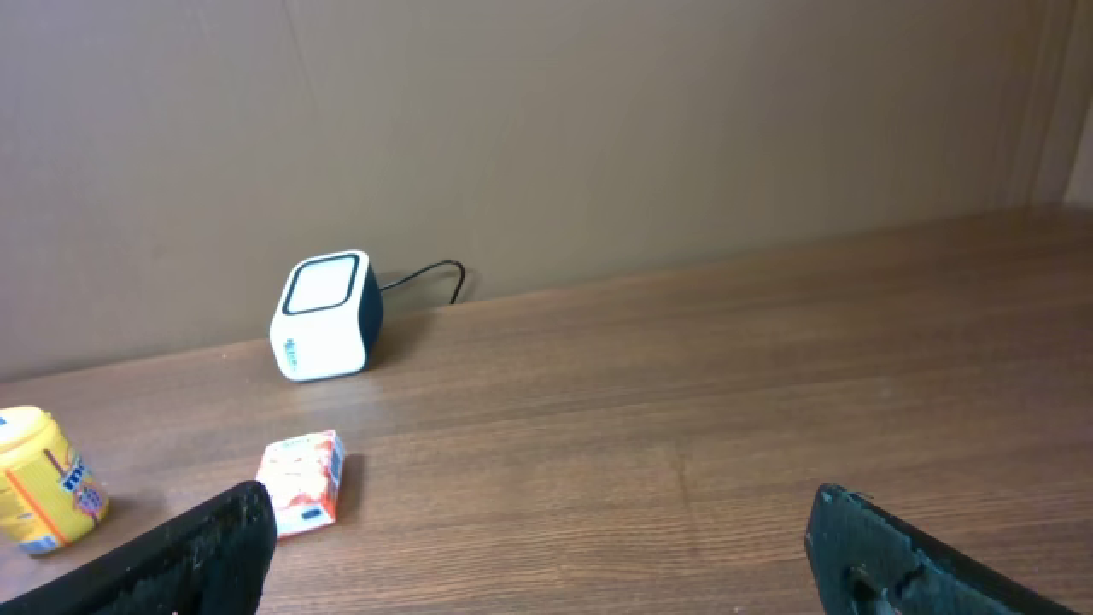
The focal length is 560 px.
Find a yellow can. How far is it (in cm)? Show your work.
Position in the image: (55, 503)
Endpoints: (53, 419), (53, 549)
Span in the image = 549 − 419 = 130 px
Actual span ≈ 9.0 cm
Distance from the camera = focal length × actual span / span in the image = 560 × 9.0 / 130 = 38.8 cm
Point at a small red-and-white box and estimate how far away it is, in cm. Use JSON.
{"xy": [301, 460], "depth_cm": 38.0}
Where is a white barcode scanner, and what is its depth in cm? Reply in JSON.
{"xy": [325, 327], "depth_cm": 52.0}
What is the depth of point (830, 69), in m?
0.543
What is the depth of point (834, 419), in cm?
36.4
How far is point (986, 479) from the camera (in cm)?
30.0
